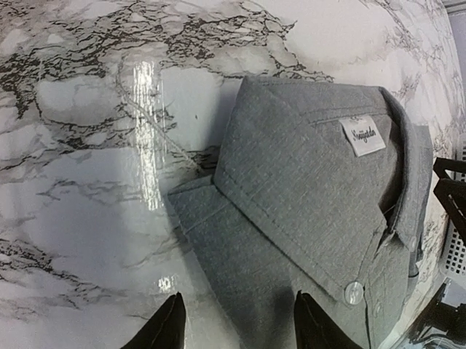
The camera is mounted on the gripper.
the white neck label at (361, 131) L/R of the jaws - Right
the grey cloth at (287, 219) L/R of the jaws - Right
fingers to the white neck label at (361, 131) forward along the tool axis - 6.3 cm
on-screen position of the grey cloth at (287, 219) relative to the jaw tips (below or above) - Above
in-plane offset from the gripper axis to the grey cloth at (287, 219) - Right by 1.9 cm / up by 3.0 cm
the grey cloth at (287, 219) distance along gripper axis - 2.1 cm
